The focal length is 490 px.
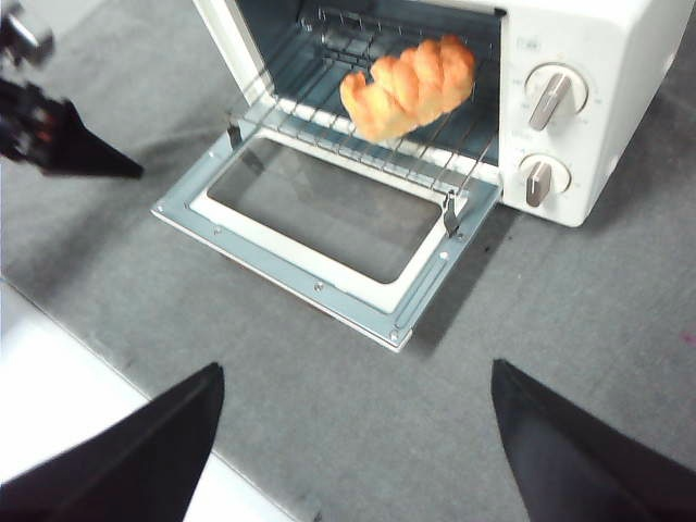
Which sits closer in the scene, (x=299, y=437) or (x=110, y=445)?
(x=110, y=445)

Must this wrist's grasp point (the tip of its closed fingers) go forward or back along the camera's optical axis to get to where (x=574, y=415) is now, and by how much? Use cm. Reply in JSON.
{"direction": "back", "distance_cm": 3.2}

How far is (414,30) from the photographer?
489 mm

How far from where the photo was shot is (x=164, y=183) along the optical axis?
0.561 meters

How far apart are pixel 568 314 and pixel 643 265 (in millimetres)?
71

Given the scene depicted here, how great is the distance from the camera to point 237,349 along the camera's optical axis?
0.427 m

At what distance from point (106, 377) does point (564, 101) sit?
428mm

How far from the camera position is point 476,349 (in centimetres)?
37.9

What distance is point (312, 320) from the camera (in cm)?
42.6

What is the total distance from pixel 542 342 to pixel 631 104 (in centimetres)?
17.6

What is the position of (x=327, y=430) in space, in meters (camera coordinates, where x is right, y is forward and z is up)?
(-0.022, 0.372, -0.129)

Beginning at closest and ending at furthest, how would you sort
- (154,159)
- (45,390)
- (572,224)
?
1. (572,224)
2. (45,390)
3. (154,159)

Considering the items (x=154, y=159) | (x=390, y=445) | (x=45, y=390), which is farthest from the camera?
(x=154, y=159)

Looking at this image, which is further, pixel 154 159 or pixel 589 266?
pixel 154 159

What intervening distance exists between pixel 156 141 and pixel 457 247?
0.414 m

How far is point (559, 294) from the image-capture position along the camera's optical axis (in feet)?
1.267

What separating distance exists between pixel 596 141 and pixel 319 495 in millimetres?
300

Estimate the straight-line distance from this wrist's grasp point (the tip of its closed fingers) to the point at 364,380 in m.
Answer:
0.271

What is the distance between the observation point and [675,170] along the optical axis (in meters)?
0.418

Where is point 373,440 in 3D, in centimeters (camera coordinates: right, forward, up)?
(1.2, 36.1, -13.3)

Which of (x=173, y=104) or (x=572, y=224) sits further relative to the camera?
(x=173, y=104)

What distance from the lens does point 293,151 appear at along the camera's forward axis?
1.774 feet

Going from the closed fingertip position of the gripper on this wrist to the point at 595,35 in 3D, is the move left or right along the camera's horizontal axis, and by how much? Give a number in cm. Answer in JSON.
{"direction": "right", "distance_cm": 12.1}

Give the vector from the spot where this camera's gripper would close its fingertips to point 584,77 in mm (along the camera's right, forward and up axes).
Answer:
(125, 151, 131)

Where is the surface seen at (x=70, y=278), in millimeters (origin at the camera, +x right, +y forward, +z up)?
(-299, 514, -20)

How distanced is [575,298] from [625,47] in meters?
0.194

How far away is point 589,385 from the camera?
347 mm
